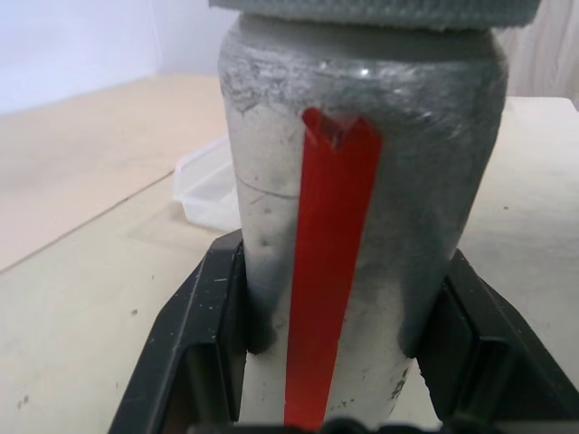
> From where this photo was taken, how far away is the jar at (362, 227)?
I'd estimate 56mm.
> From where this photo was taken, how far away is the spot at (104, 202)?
I'd estimate 297mm.
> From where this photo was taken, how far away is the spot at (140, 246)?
I'd estimate 245mm.
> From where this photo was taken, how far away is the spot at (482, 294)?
I'd estimate 68mm.
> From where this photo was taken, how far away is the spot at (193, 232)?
I'd estimate 254mm.
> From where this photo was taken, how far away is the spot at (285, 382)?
I'd estimate 79mm.
